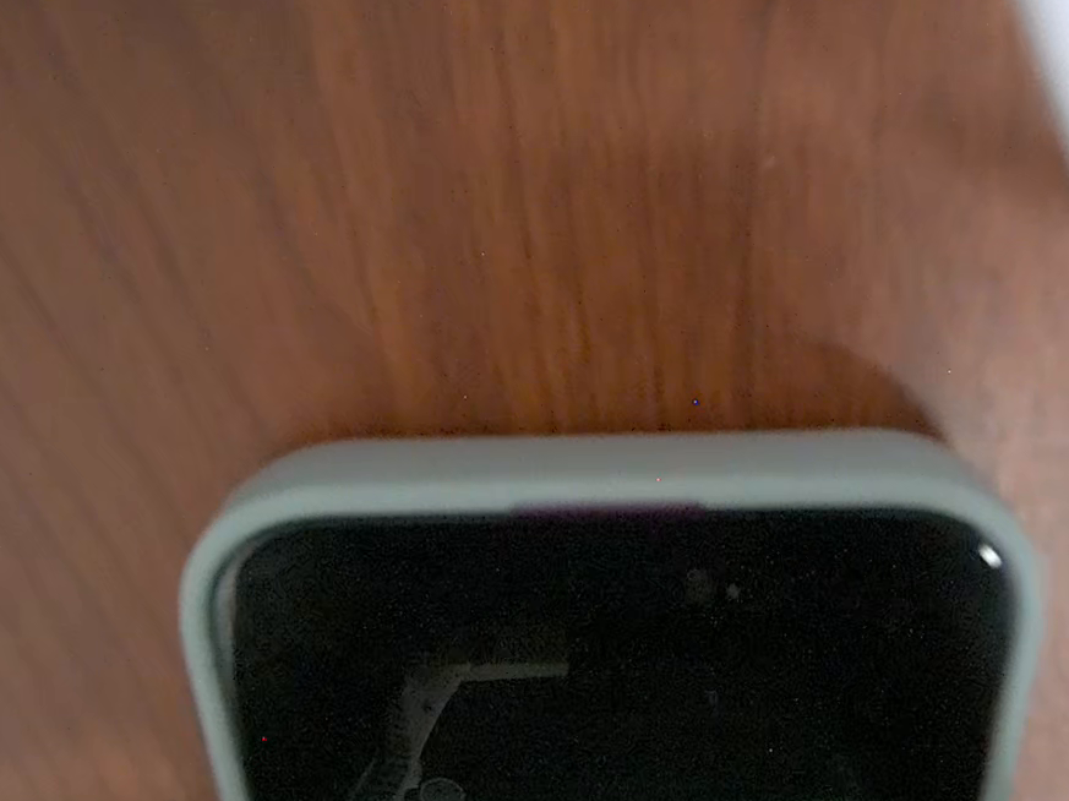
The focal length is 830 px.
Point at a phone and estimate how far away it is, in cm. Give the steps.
Position in the image: (610, 693)
Opposite edges: (213, 759), (1012, 759)
Size in the image = 1012 − 213 = 799 px
True size ≈ 7.4 cm
Depth = focal length × true size / size in the image = 830 × 7.4 / 799 = 7.7 cm
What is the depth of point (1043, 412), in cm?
7.8
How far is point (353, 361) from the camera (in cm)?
7.4
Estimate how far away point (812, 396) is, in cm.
7.6
